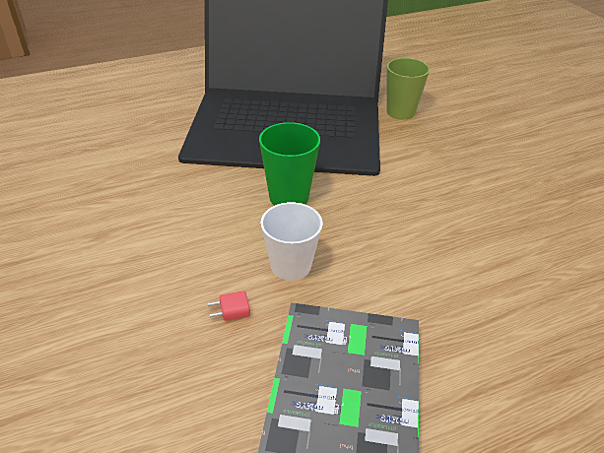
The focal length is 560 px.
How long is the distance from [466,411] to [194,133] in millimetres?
670

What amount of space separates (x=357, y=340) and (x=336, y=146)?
432 mm

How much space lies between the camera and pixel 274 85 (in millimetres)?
1126

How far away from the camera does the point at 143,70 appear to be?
1.231m

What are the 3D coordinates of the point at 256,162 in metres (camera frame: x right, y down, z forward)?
(-0.079, -0.110, 0.961)

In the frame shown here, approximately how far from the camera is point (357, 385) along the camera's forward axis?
632mm

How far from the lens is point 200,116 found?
1069 mm

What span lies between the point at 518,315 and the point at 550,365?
0.260 ft

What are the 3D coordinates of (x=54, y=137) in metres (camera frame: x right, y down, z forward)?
(-0.459, -0.166, 1.026)

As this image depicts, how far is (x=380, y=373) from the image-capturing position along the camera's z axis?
25.39 inches

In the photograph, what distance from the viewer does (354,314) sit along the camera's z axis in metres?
0.709

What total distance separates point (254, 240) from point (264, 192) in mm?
117

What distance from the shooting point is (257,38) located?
110.0cm

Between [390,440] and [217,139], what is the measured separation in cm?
62.7

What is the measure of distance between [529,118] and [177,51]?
79.2 centimetres

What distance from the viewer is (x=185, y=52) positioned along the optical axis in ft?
4.267

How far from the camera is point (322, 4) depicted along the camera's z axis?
107.3 centimetres

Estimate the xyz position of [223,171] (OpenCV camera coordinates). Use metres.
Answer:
(-0.136, -0.094, 0.959)
